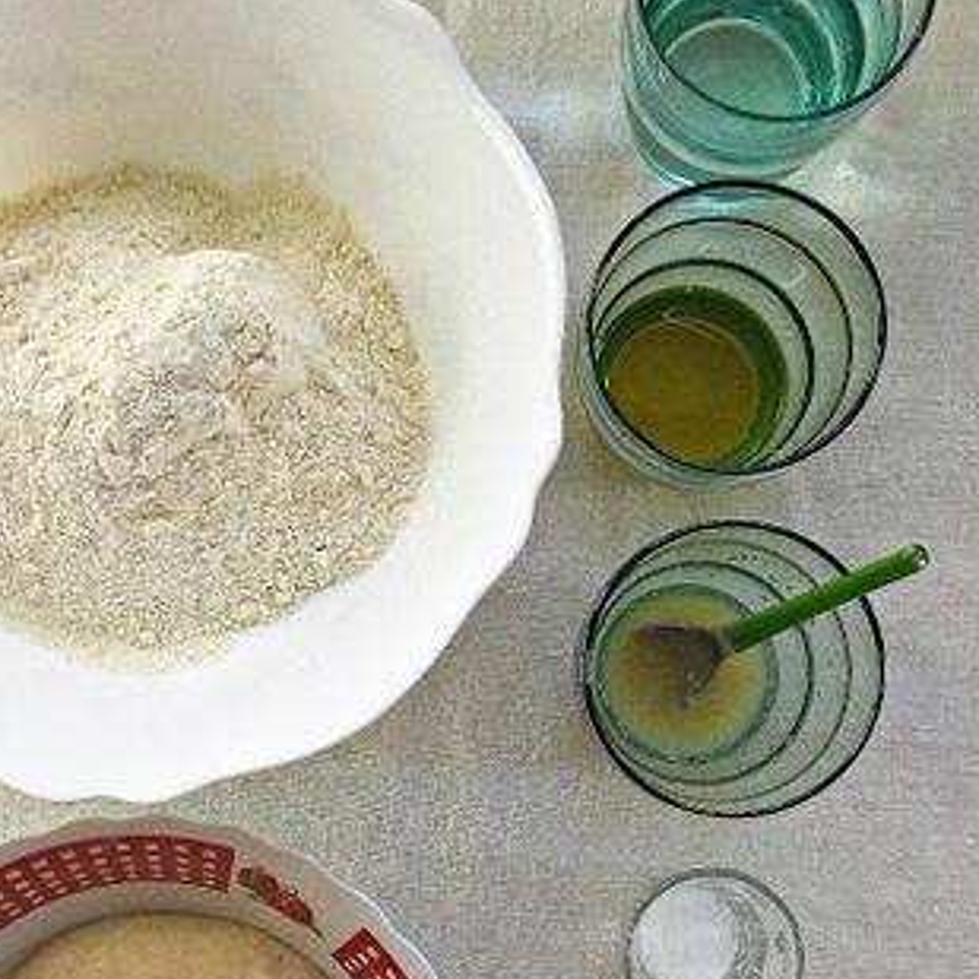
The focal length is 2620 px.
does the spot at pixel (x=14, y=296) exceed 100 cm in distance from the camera No.
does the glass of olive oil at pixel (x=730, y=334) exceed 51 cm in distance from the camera Yes.
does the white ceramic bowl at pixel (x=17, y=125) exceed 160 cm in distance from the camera No.
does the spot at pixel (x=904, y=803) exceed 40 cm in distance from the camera Yes.
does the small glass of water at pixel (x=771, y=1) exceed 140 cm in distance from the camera No.
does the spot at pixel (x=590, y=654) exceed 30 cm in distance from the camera Yes.
